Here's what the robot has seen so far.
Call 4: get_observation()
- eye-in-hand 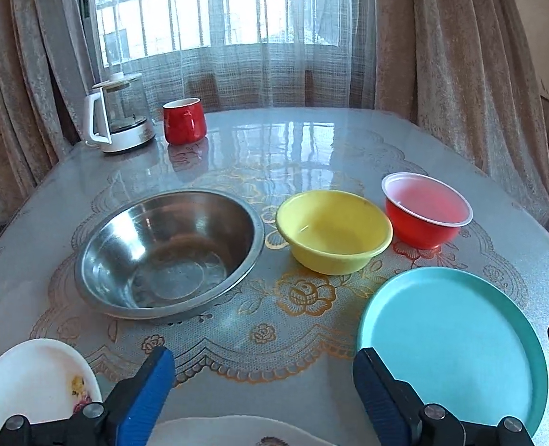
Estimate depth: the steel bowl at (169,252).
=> 30.6 centimeters
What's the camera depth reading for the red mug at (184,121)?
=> 54.6 centimeters
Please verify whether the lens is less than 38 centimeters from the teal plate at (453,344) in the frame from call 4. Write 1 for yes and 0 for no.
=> 1
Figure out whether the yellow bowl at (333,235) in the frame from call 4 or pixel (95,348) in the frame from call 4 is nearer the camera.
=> pixel (95,348) in the frame from call 4
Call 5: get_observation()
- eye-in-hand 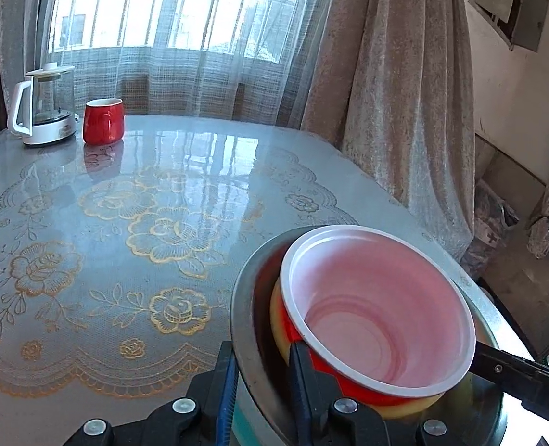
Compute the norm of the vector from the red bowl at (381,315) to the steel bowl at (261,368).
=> 10.7 centimeters
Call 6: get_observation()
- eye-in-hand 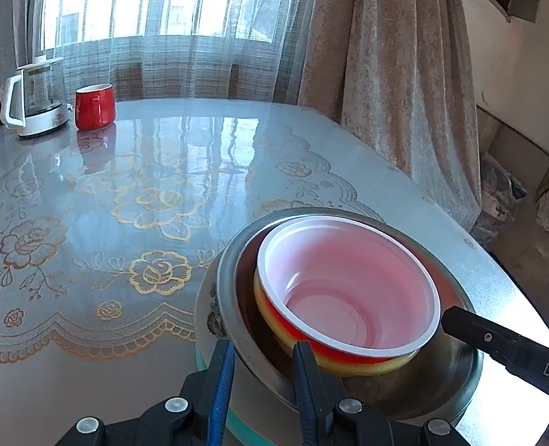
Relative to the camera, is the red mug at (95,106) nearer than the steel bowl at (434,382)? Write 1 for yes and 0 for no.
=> 0
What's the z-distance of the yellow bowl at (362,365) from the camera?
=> 12.5 centimeters
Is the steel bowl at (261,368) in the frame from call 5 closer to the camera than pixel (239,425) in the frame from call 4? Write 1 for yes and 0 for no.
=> 1
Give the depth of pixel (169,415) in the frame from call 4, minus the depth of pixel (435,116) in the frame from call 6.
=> -88.4 centimeters
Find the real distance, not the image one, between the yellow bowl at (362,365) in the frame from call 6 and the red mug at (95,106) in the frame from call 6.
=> 60.8 centimeters
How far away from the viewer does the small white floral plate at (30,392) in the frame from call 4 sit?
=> 16.1 centimeters
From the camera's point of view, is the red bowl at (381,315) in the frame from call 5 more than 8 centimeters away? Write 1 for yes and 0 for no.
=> 1
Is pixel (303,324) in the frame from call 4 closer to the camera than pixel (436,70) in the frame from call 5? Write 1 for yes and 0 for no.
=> 1
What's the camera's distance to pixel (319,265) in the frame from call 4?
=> 26.7 centimeters
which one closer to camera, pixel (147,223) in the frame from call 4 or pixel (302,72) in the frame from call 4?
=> pixel (147,223) in the frame from call 4
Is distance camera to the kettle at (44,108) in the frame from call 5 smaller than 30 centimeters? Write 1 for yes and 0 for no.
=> 0
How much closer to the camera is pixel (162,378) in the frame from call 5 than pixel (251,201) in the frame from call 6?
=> 17.7 centimeters
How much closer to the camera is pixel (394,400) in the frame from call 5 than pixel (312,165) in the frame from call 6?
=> 40.7 centimeters
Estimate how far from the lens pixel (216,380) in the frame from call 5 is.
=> 8.4 centimeters
